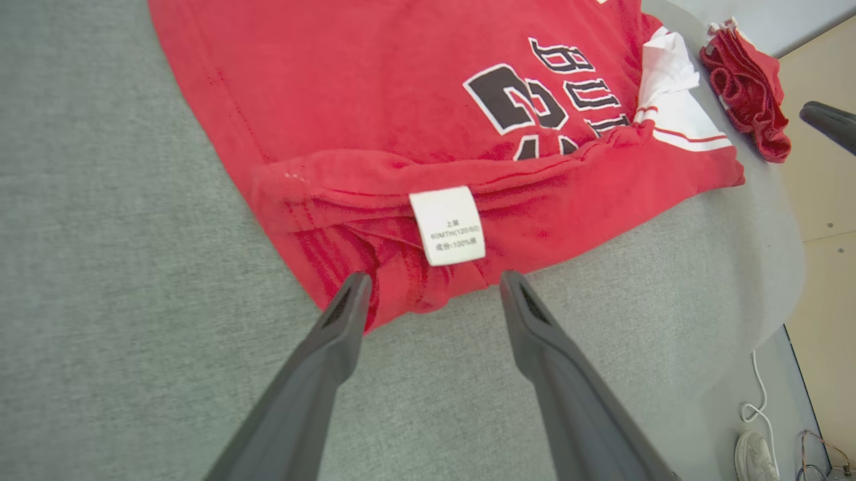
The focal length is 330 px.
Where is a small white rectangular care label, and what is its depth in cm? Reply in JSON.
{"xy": [447, 225], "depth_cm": 12.6}
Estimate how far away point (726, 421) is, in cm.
84.3
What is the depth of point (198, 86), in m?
0.137
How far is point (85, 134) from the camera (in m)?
0.117
